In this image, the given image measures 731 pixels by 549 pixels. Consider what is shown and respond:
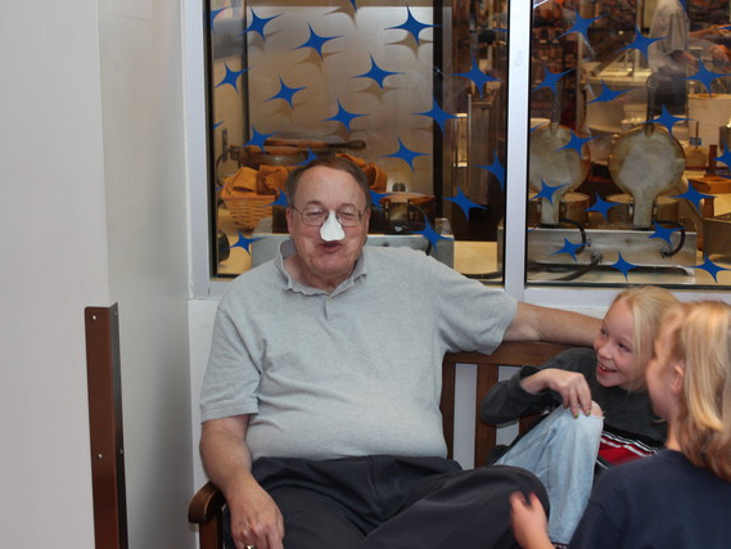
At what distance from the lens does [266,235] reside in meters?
2.73

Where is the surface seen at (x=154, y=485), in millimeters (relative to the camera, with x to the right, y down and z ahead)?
(-501, 501, 2477)

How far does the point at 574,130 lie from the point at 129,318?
1.18 metres

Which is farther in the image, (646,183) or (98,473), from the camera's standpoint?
(646,183)

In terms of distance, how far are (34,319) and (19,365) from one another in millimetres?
110

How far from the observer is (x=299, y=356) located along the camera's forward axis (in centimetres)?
237

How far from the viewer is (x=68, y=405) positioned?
221cm

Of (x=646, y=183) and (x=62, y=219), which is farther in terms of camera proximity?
(x=646, y=183)

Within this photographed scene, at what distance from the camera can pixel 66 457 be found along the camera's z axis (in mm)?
2236

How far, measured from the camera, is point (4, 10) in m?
2.06

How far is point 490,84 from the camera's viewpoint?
2.58 meters

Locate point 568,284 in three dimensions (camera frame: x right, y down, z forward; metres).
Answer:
(0.52, 0.03, 2.66)

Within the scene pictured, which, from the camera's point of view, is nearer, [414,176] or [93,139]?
[93,139]

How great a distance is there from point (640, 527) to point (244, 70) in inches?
63.7

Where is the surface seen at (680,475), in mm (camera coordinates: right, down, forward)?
(457, 291, 1501)

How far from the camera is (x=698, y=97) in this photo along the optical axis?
2549 millimetres

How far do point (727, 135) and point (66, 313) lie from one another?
162 centimetres

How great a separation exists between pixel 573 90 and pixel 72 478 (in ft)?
4.89

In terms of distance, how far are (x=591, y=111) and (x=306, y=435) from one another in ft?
3.51

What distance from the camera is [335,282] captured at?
7.99 feet

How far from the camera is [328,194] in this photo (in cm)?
236
